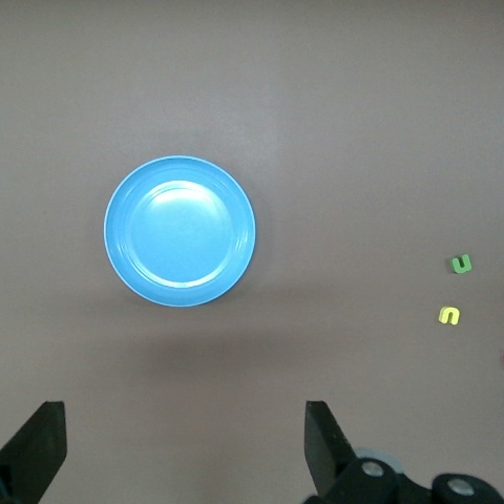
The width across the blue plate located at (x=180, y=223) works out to 19.6 centimetres.
